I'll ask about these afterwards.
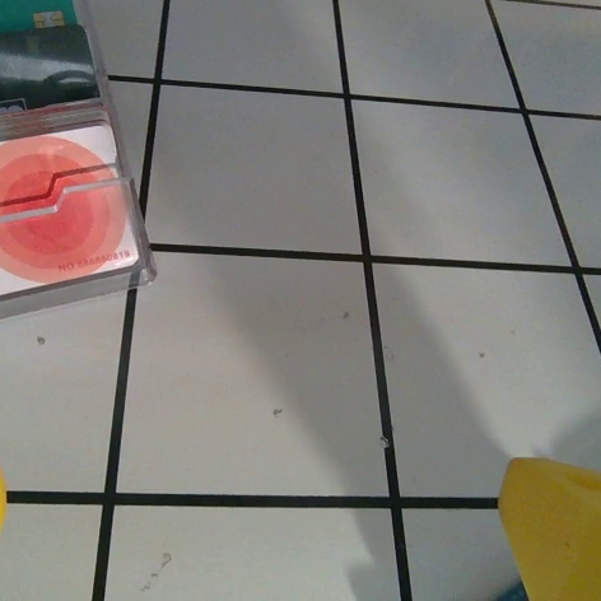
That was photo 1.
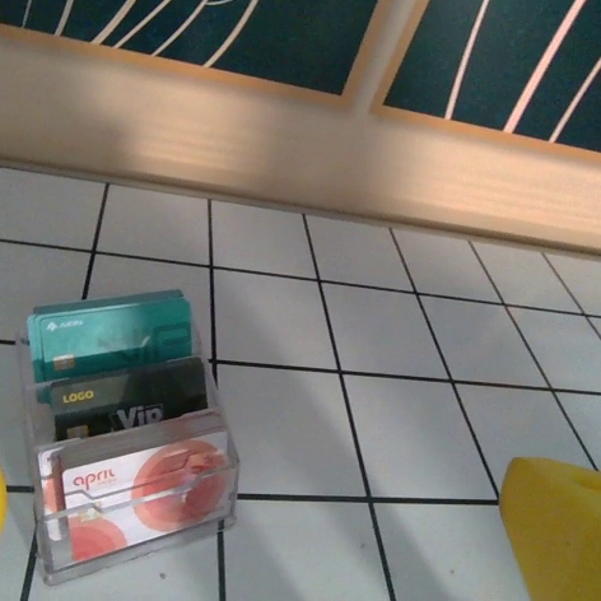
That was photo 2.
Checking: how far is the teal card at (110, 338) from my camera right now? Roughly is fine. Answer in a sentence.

The estimated depth of the teal card at (110, 338) from the camera is 284 mm.

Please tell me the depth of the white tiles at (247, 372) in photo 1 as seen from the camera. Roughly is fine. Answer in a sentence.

Measured from the camera, the white tiles at (247, 372) in photo 1 is 194 mm away.

